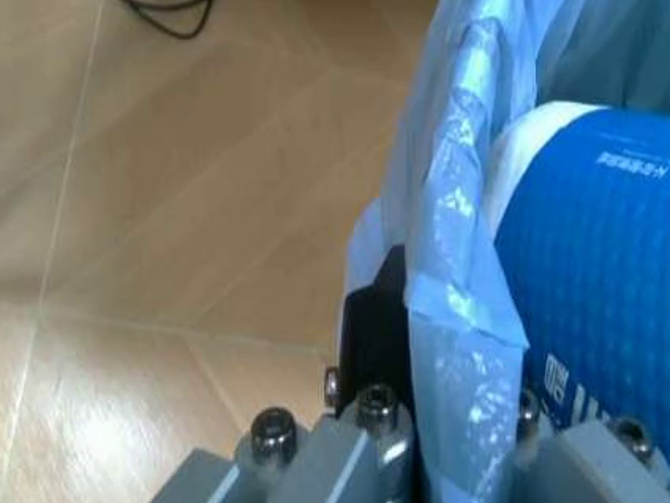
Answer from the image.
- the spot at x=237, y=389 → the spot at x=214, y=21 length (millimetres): 502
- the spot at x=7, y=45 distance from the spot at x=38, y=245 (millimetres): 266
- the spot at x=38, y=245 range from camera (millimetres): 814
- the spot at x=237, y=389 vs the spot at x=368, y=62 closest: spot at x=237, y=389
